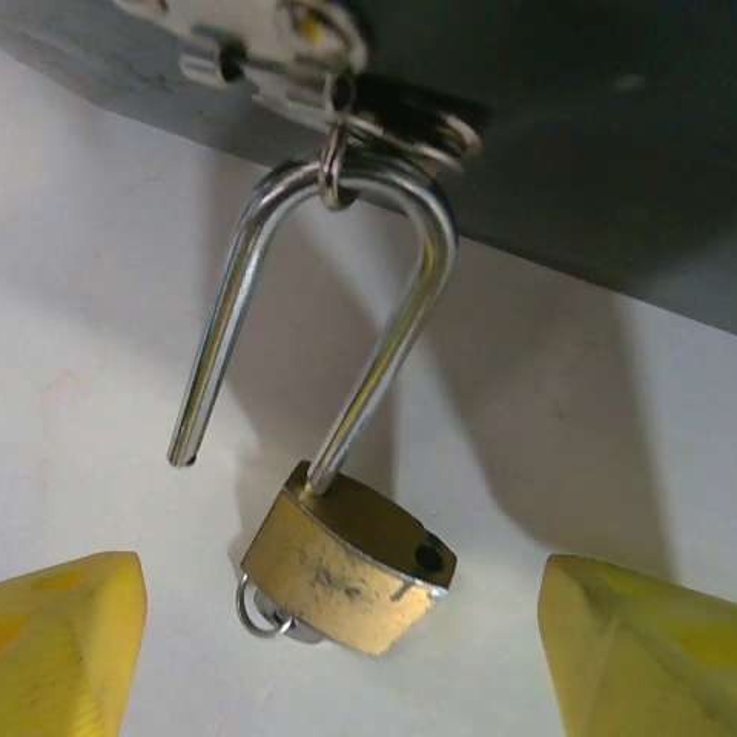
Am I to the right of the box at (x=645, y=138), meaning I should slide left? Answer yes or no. no
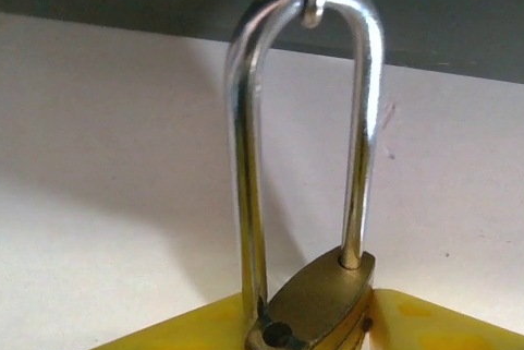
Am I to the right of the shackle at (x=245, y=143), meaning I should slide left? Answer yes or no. yes
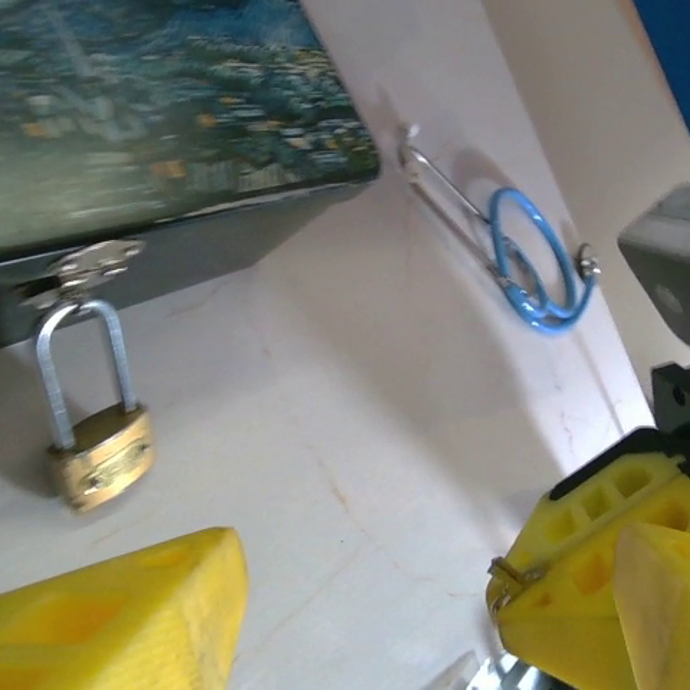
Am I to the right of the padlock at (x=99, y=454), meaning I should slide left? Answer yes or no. yes
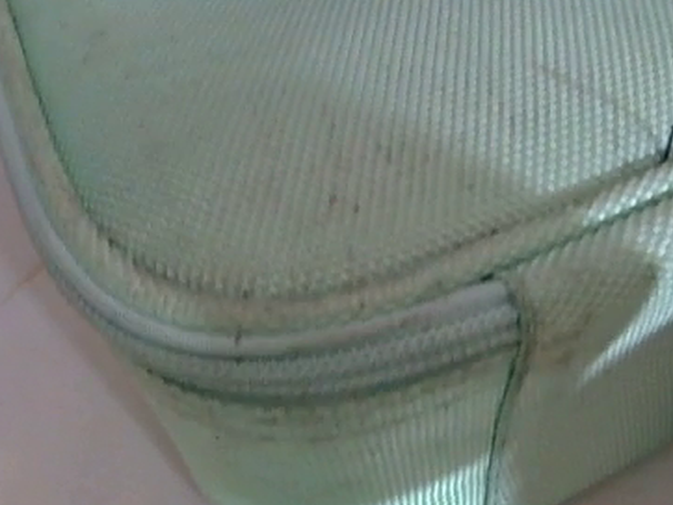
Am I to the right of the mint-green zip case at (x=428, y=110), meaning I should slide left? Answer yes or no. no
